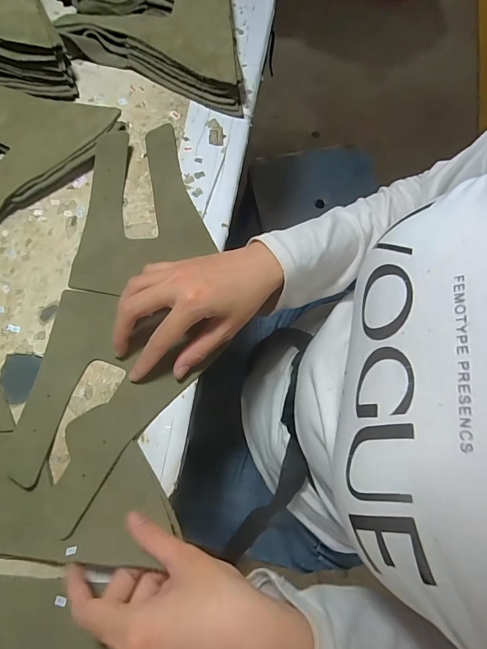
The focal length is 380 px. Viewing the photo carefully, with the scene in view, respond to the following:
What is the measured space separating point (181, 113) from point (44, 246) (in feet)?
0.65

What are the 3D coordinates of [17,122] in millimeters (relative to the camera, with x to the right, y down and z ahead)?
(-218, -195, 338)

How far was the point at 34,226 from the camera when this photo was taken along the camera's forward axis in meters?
0.33

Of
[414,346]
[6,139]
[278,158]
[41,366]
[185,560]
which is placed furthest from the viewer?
[278,158]

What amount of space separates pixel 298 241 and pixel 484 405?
191mm

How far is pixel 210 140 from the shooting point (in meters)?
0.38

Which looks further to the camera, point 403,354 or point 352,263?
point 352,263

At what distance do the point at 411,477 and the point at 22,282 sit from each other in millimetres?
322

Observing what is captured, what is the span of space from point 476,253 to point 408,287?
3.4 centimetres

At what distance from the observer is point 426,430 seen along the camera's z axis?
0.628ft

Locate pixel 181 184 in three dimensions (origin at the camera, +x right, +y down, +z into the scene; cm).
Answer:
(-6.2, -13.7, 36.4)

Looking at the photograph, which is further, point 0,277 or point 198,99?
point 198,99

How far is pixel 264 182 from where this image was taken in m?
0.77

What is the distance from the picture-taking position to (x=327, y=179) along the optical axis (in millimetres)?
772

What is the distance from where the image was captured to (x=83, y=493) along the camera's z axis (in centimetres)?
27.0

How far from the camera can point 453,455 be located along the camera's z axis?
18.0 centimetres

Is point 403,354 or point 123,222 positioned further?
point 123,222

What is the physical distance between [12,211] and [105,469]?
0.25 metres

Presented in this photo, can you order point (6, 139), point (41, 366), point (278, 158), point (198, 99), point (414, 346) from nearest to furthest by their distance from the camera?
point (414, 346), point (41, 366), point (6, 139), point (198, 99), point (278, 158)

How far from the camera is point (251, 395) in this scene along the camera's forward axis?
1.470 feet

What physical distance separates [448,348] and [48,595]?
0.30 meters

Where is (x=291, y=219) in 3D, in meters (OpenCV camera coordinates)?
(0.091, -0.211, 0.780)

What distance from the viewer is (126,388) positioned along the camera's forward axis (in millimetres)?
301
